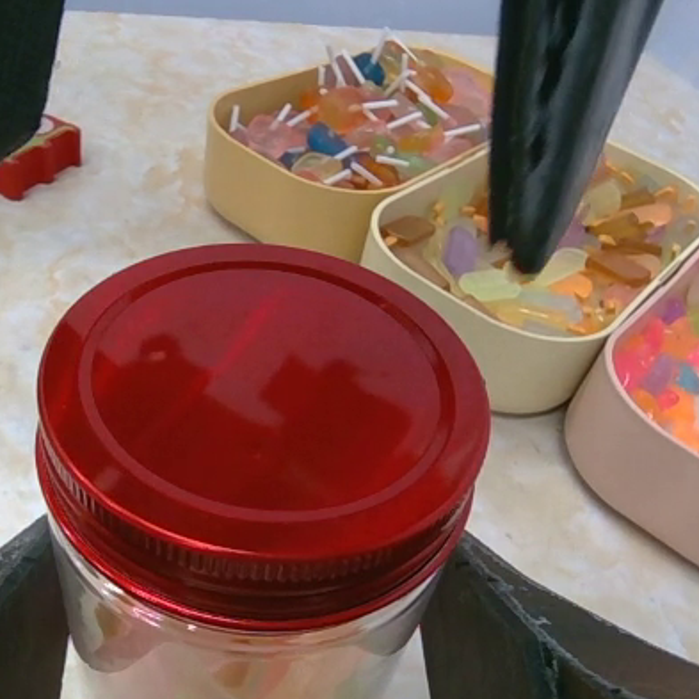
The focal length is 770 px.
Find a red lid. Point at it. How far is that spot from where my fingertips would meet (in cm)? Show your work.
Where the fingertips would meet: at (253, 535), depth ≈ 14.9 cm
Red lid: at (265, 404), depth ≈ 10.0 cm
Ahead = object depth - fingertip depth = 10.0 - 14.9 = -4.9 cm
Right of the fingertips ≈ 0.3 cm
Down from the fingertips ≈ -2.4 cm
Total distance = √(ahead² + right² + down²) = √((-4.9)² + 0.3² + (-2.4)²) = 5.5 cm
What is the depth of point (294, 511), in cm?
8.9
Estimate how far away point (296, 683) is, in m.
0.105
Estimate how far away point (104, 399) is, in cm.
9.7
